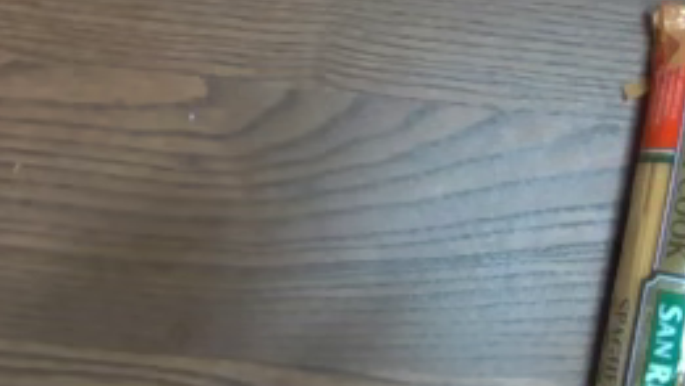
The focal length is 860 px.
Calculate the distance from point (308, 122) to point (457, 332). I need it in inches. 5in
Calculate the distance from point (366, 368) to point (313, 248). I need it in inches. 2in
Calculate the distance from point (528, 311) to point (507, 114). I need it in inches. 4in
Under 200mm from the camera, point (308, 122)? Nope
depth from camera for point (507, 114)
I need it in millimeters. 386mm
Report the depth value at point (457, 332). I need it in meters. 0.38m
